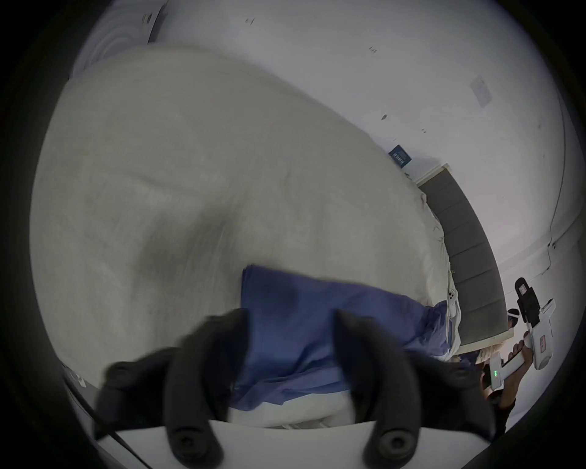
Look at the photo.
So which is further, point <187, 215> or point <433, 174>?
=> Point <433, 174>.
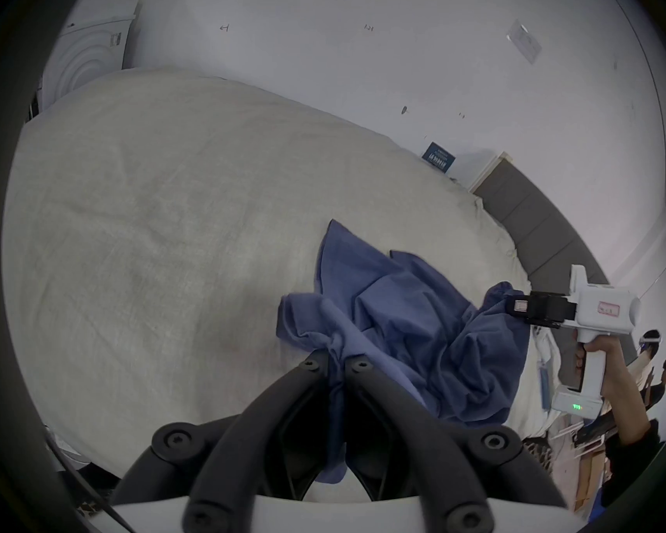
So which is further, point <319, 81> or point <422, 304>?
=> Point <319, 81>.
